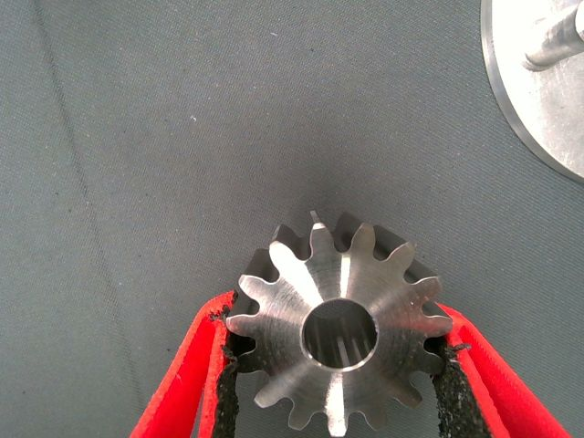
Depth-wise, pixel (533,273) exceeds pixel (314,302) by 0.08 meters.
Comparing pixel (275,330) and pixel (161,205), the more distant object is pixel (161,205).
The distance separating pixel (337,210) and pixel (438,328) is roughly 0.07 meters.
Of pixel (337,210) and pixel (438,328), the more distant from the viewpoint is pixel (337,210).
